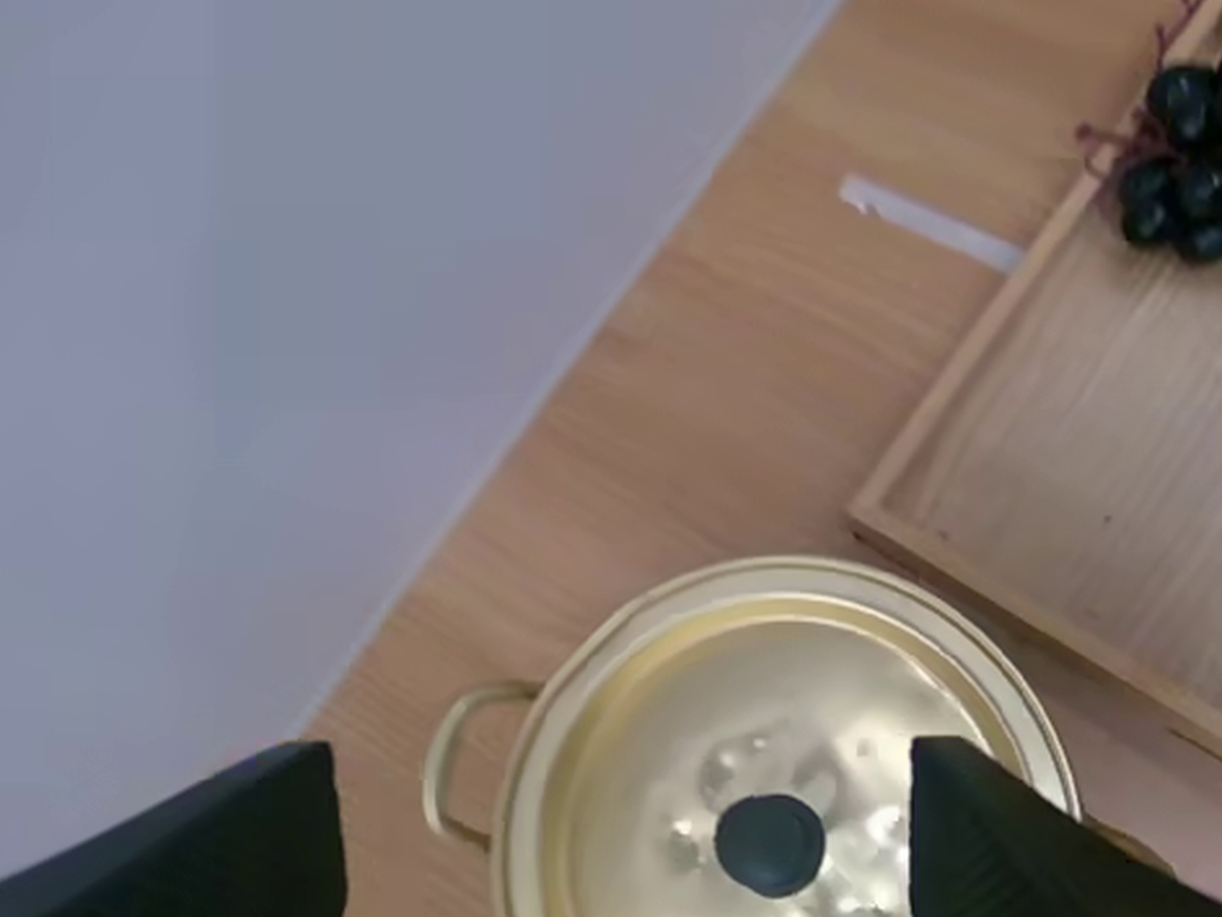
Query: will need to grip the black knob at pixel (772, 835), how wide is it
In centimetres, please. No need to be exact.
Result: 3 centimetres.
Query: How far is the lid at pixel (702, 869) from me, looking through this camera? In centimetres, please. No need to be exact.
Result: 31 centimetres.
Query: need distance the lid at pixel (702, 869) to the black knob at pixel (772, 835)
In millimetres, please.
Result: 39 millimetres.
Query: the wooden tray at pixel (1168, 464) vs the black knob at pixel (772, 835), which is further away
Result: The wooden tray.
